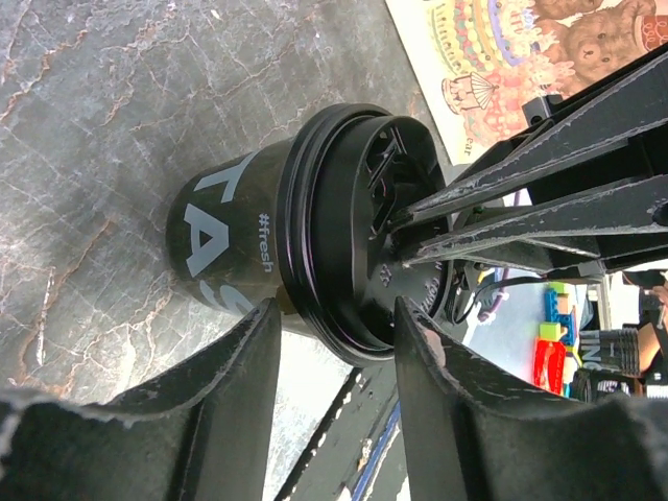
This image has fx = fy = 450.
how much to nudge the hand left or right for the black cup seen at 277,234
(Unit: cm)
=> 1.6 to the left
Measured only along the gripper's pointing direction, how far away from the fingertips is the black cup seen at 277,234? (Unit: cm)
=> 0.6
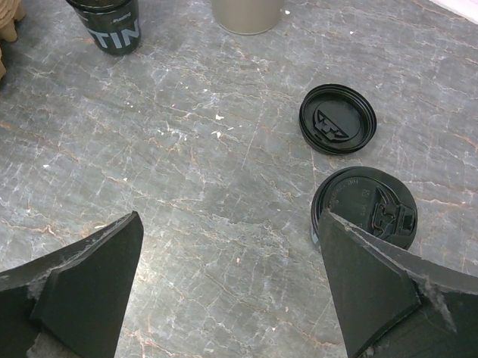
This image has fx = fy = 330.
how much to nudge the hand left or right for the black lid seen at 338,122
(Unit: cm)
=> 13.0 to the right
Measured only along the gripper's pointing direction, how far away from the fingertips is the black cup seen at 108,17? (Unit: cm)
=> 30.9
